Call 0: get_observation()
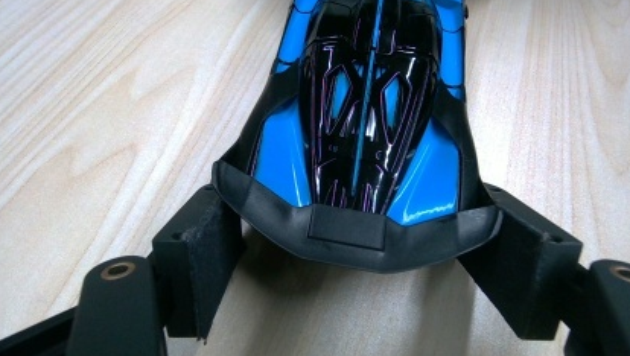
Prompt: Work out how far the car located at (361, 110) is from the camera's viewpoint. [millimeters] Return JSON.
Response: {"value_mm": 80}

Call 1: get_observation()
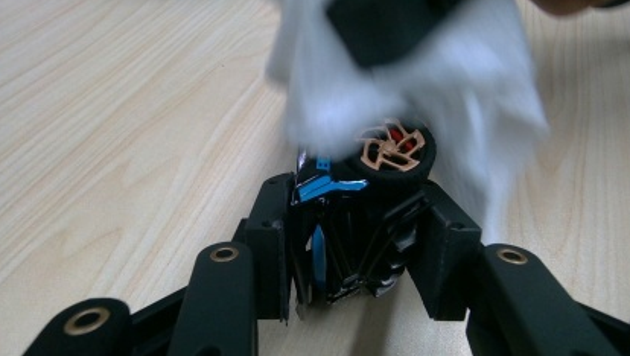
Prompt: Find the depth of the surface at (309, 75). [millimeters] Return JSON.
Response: {"value_mm": 76}

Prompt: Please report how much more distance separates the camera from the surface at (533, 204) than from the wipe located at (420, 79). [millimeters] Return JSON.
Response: {"value_mm": 66}

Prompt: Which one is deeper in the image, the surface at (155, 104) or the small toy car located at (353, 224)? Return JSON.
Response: {"value": "surface at (155, 104)"}

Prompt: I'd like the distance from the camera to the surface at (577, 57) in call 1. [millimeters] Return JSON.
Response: {"value_mm": 201}

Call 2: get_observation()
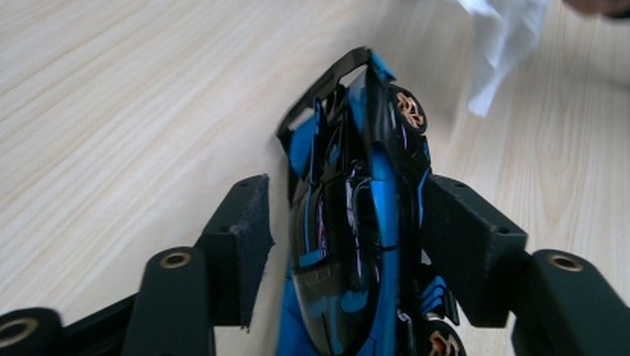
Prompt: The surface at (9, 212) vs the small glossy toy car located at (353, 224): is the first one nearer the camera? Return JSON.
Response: {"value": false}

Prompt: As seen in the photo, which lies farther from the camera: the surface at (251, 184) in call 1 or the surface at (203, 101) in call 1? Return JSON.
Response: {"value": "surface at (203, 101) in call 1"}

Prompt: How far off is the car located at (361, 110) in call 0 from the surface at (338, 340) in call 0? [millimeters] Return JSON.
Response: {"value_mm": 64}

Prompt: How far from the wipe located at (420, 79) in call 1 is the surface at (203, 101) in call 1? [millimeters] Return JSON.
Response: {"value_mm": 142}

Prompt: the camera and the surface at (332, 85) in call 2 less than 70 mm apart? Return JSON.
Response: {"value": false}

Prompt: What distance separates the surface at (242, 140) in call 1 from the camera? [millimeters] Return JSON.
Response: {"value_mm": 168}

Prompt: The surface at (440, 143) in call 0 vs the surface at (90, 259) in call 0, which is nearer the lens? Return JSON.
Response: {"value": "surface at (440, 143) in call 0"}

